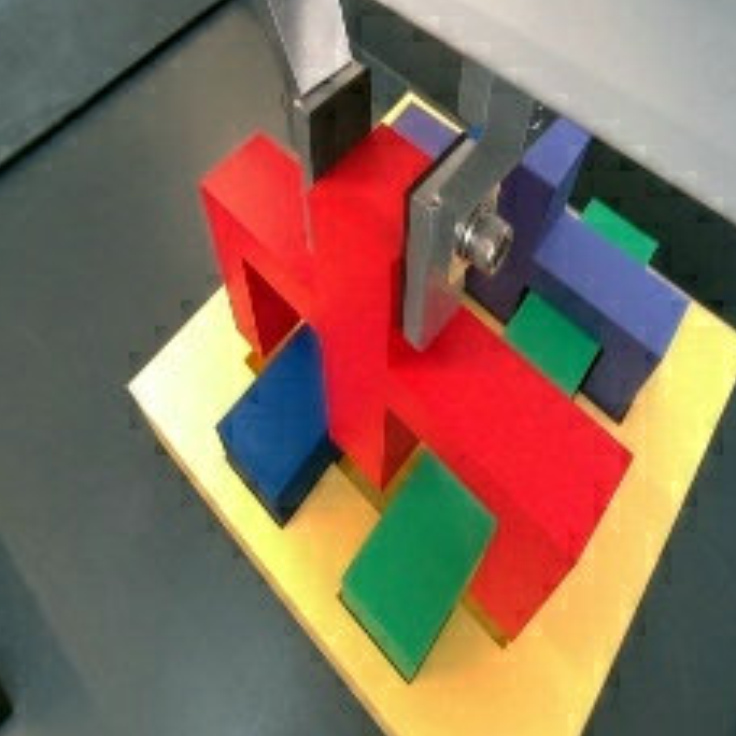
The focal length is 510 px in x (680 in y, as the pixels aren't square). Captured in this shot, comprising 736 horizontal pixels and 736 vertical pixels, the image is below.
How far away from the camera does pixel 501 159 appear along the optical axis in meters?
0.110

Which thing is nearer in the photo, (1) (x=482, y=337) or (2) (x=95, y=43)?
(1) (x=482, y=337)

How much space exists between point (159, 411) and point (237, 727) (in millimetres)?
122

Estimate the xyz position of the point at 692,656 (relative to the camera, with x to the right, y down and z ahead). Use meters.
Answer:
(0.166, 0.111, 0.259)

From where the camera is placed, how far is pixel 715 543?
282 mm

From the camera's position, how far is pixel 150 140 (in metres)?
0.395

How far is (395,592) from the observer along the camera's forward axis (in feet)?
0.620

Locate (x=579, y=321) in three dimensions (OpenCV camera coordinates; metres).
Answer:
(0.097, -0.016, 0.234)

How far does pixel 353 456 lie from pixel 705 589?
20.7cm

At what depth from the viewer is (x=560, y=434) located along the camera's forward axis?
0.142 meters

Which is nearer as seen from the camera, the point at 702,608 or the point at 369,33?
the point at 702,608

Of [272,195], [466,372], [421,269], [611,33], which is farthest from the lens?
[272,195]

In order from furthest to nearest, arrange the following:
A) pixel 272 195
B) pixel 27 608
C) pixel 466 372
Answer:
pixel 27 608
pixel 272 195
pixel 466 372

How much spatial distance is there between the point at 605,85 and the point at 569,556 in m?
0.091

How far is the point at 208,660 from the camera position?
0.252 m

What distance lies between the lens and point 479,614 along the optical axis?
0.216 metres

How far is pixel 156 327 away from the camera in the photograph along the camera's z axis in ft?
1.075

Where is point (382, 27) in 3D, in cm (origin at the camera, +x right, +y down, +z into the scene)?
(1.2, -20.9, 41.2)

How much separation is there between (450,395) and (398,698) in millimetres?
106

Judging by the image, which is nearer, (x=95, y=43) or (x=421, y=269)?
(x=421, y=269)

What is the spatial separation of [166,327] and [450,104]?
0.253 m

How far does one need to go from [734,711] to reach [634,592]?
0.092 meters

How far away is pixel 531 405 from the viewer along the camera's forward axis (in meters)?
0.146
